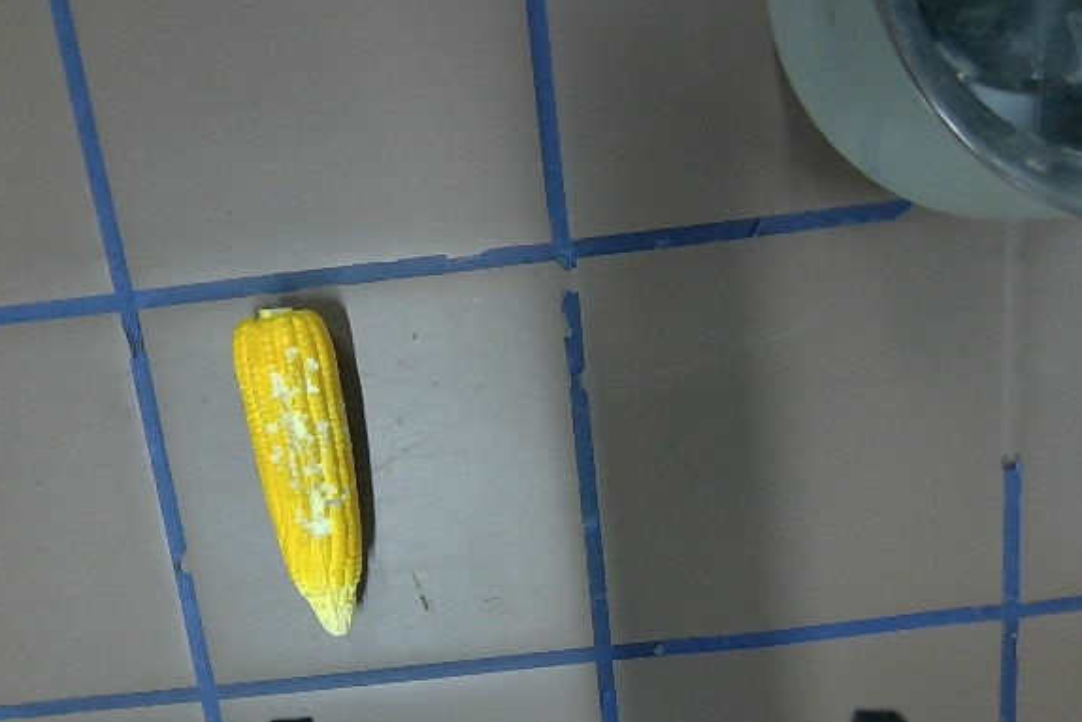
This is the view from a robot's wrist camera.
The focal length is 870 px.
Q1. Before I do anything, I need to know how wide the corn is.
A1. 1.8 in

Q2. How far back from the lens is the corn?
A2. 17.1 in

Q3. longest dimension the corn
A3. 7.1 in

